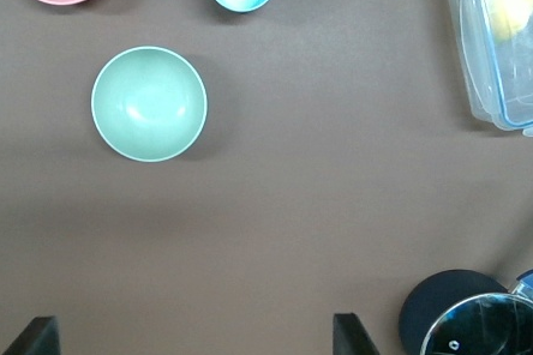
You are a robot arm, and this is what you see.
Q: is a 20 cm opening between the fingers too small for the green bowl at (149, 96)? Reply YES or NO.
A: NO
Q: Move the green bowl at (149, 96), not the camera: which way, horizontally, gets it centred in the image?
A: right
